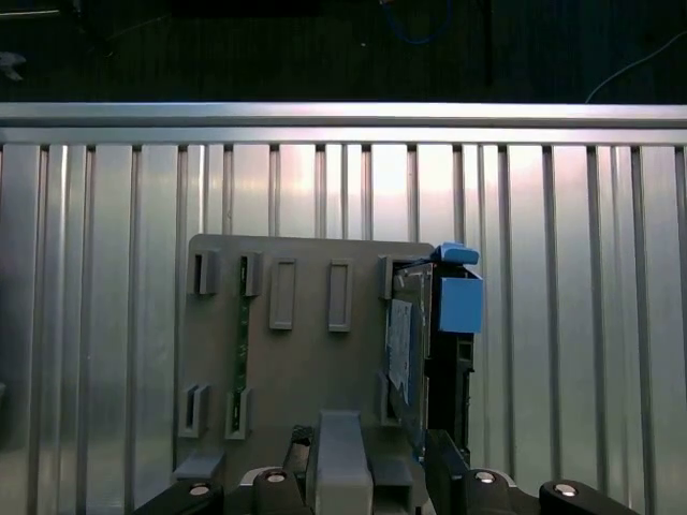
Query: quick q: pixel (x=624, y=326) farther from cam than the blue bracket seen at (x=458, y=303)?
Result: Yep
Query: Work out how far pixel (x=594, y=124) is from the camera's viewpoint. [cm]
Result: Somewhere near 37.5 centimetres.
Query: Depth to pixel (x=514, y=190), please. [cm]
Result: Estimated at 36.8 centimetres.
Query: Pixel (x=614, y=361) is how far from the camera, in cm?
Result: I'd estimate 36.1 centimetres.
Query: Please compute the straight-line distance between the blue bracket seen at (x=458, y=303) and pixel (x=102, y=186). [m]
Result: Roughly 0.317 metres in a straight line.
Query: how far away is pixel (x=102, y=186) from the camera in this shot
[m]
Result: About 0.361 metres from the camera.
